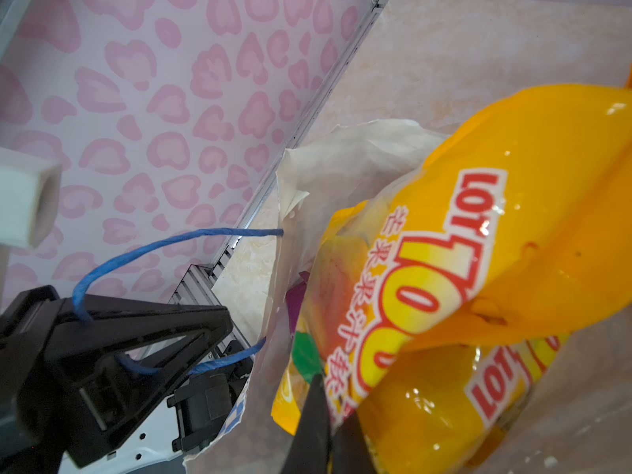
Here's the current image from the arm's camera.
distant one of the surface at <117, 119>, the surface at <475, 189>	The surface at <117, 119>
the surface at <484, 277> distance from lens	5.9 centimetres
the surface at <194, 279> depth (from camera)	62.9 centimetres
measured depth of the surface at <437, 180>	7.1 centimetres
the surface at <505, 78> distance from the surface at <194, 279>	69.2 centimetres
